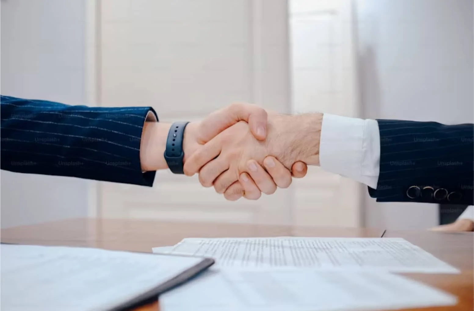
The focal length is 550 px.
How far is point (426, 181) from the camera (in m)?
0.539
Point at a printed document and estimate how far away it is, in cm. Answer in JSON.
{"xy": [314, 253], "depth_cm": 46.8}
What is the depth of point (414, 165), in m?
0.537
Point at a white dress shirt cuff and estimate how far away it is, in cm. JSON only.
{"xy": [350, 148], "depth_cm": 57.9}
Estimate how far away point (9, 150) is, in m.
0.602
